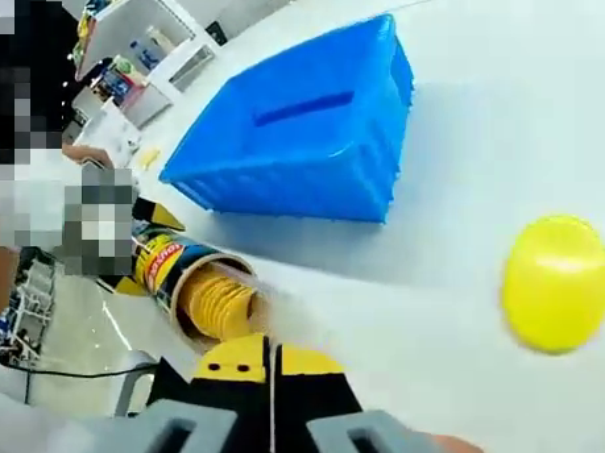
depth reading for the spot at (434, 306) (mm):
133
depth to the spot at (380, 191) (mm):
165
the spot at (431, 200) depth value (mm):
165
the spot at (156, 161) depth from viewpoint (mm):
595
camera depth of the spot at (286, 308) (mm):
185
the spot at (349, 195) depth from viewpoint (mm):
160
